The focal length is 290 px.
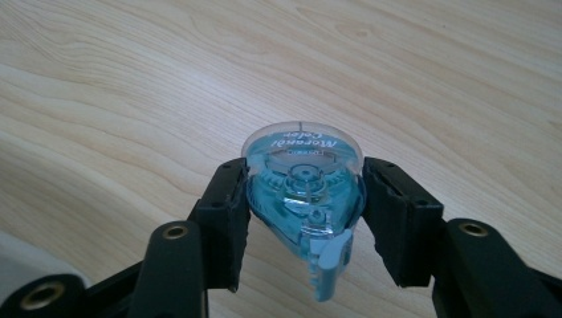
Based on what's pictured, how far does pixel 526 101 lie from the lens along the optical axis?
0.224 metres

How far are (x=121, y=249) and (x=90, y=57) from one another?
15.3 centimetres

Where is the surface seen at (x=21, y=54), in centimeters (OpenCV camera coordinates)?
(-19.7, -7.9, 21.9)

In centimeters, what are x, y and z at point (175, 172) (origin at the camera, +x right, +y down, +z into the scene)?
(-6.6, 0.9, 18.2)

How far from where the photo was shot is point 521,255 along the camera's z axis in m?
0.173

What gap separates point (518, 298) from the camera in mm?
48

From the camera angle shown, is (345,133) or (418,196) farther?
(345,133)

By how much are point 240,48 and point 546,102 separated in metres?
0.245

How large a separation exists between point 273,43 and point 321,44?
3.9 centimetres

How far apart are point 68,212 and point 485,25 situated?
357 mm

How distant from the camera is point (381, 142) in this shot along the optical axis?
0.660 ft

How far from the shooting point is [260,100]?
211 mm

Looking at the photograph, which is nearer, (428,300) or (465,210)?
(428,300)

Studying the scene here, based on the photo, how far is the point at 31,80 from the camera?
0.684 ft

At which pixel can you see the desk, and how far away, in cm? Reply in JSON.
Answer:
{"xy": [134, 100], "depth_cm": 20.5}

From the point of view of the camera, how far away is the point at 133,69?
217mm

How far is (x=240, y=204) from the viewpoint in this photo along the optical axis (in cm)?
8.0

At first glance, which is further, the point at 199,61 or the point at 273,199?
the point at 199,61
